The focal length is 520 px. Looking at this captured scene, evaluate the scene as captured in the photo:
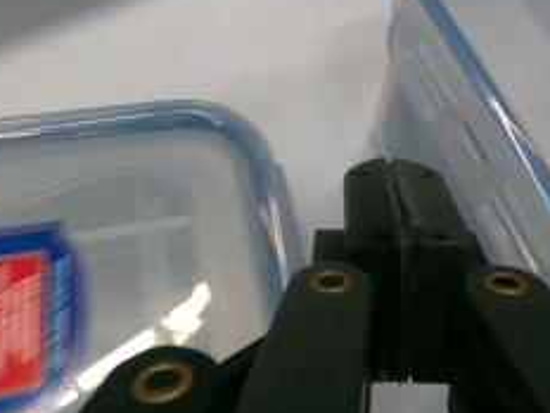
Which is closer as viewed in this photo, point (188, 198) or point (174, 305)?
point (174, 305)

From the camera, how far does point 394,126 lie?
0.188 metres

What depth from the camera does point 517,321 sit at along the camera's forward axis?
2.53 inches

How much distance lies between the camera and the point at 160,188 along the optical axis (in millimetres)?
173

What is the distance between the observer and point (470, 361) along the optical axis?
7.2 cm

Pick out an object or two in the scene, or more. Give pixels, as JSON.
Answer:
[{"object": "small container", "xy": [29, 314]}]

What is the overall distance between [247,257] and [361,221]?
7.5 cm

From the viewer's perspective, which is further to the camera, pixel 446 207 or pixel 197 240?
pixel 197 240

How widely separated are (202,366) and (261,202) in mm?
108

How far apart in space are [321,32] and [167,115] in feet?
0.239

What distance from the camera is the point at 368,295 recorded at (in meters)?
0.075

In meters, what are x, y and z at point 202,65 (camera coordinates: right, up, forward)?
(-0.026, 0.053, 0.200)

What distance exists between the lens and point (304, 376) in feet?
0.196

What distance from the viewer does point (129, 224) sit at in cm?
16.6

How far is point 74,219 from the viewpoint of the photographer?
167 mm

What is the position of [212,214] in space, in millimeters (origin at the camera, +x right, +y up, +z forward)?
(-19, -3, 168)

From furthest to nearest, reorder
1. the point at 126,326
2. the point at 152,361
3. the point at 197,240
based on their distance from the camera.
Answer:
the point at 197,240
the point at 126,326
the point at 152,361
